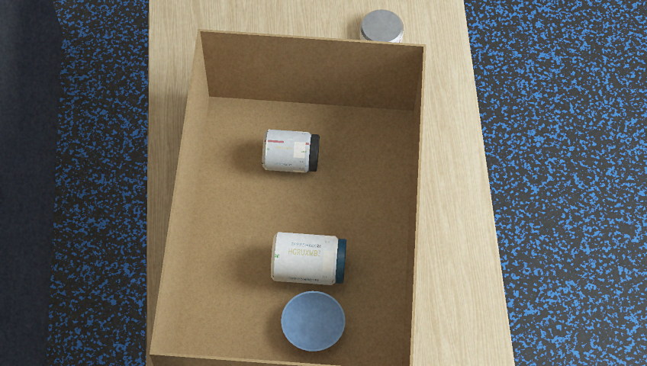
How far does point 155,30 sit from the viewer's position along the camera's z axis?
7.754ft

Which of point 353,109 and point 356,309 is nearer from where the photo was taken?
point 356,309

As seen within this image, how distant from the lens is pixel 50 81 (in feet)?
10.169

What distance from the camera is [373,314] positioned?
2.090 metres

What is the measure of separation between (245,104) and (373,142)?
0.838 ft

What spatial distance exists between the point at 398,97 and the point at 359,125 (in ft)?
0.300

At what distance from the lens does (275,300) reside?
209.9 centimetres

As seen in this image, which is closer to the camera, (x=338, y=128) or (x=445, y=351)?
(x=445, y=351)

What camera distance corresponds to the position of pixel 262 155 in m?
2.233

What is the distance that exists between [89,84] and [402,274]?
4.636ft

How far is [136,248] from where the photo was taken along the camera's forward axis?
3.007 m

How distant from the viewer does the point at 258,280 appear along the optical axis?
2116mm

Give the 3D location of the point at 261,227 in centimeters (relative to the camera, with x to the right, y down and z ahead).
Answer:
(-11.2, 8.0, 216.5)

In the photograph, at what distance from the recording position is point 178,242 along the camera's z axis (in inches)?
79.64

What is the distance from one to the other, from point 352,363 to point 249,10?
2.498ft

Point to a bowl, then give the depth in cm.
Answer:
(313, 321), 207.8 cm

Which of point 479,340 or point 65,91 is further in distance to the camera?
point 65,91

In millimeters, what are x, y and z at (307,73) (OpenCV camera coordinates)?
(-30, -200, 2194)
